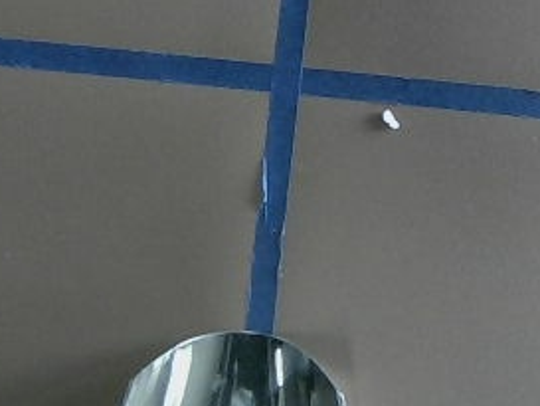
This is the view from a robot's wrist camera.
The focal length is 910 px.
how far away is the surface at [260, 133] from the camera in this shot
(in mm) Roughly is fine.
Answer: Estimated at 328 millimeters.
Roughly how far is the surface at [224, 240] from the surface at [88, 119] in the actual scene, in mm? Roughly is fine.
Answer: approx 65 millimeters
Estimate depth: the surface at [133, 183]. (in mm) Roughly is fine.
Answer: The surface at [133, 183] sits about 333 millimeters away.
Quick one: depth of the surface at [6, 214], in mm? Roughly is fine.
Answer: 337 millimeters or so.
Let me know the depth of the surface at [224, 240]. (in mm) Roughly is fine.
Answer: 331 millimeters or so.
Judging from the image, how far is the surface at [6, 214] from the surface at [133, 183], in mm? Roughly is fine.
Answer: Somewhere around 45 millimeters.
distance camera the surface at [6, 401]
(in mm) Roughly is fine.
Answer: 340 millimeters, roughly.
